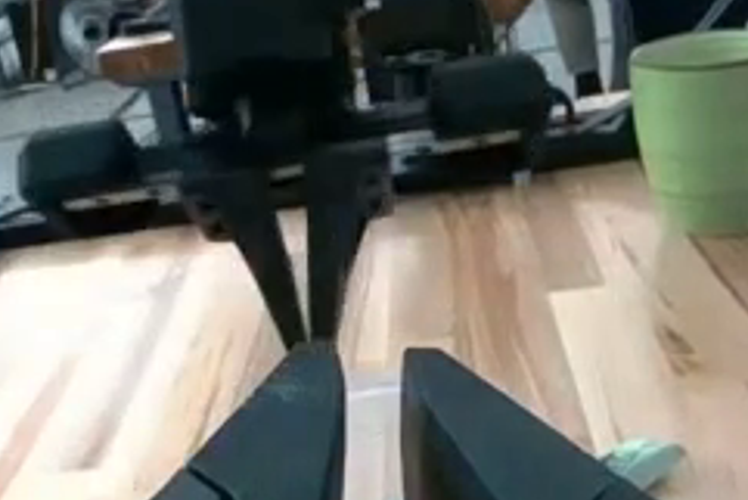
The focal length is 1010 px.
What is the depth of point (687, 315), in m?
0.51
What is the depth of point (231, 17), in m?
0.31
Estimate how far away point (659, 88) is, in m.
0.56
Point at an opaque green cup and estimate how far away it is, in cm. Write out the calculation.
Pixel: (712, 76)
Opposite edges: (713, 32), (713, 234)
Size in the image = 234 - 32 = 202 px
True size ≈ 11.9 cm
Distance = focal length · true size / size in the image = 1010 · 11.9 / 202 = 59.5 cm
